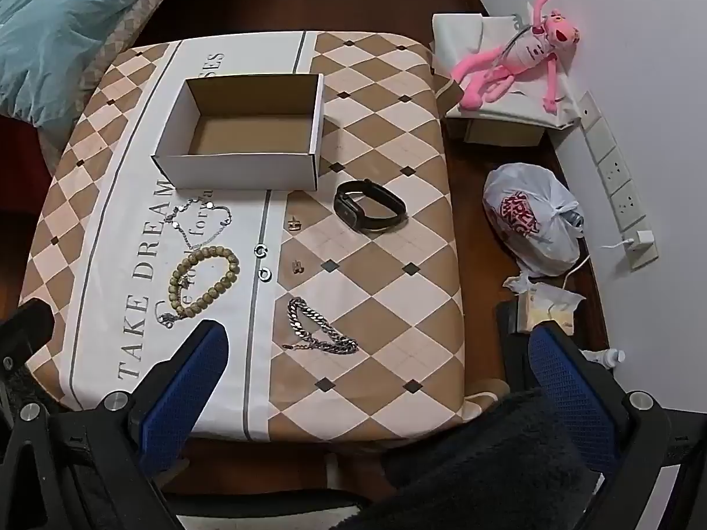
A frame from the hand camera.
Measured in real life, the narrower of the black watch and the white plastic bag at pixel [531, 211] is the black watch.
Vertical direction in the photo, the black watch to the pink plush toy: up.
Pushing the pink plush toy to the checkered cloth at pixel [392, 285] moves it, in depth from the camera, closer
Toward the checkered cloth at pixel [392, 285], the pink plush toy must move in the image in this vertical direction: down.
toward the black watch, the camera-relative depth direction for the wall socket strip: closer
In image terms, the vertical direction the white cardboard box at pixel [243, 130] must move to reach the white plastic bag at pixel [531, 211] is down.
direction to move the checkered cloth at pixel [392, 285] to reach the white plastic bag at pixel [531, 211], left or right: right
